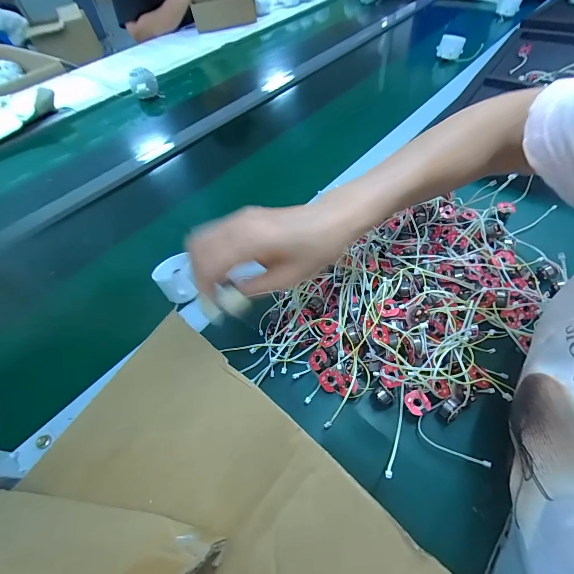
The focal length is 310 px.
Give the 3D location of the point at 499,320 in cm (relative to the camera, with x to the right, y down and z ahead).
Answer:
(20.6, 3.2, 29.7)

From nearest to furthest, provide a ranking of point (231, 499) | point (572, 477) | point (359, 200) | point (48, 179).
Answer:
point (572, 477) → point (231, 499) → point (359, 200) → point (48, 179)

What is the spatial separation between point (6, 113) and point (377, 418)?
1186 millimetres

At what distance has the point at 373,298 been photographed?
0.954ft

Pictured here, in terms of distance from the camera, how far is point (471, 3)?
0.981 metres

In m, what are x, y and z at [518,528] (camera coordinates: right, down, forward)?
(0.124, 0.129, 0.163)

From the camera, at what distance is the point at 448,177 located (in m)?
0.261

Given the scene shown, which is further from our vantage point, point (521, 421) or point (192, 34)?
point (192, 34)

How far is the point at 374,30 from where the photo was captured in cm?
91.2

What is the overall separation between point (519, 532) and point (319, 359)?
16.6 cm

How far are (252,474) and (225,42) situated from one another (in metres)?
1.156

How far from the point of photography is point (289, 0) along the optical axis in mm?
1134

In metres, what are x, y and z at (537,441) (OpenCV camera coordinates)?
(0.148, 0.092, 0.181)

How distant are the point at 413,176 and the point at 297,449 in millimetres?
225

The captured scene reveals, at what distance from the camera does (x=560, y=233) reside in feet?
1.276

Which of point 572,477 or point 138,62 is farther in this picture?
point 138,62

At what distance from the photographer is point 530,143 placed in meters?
0.238

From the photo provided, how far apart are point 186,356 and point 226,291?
0.244 feet

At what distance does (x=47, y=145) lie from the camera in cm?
67.2

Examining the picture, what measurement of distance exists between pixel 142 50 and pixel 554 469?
54.78 inches

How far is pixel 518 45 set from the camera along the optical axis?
2.193 feet

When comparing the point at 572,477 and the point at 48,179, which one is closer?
the point at 572,477

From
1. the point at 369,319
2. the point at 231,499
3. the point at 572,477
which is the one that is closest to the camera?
the point at 572,477
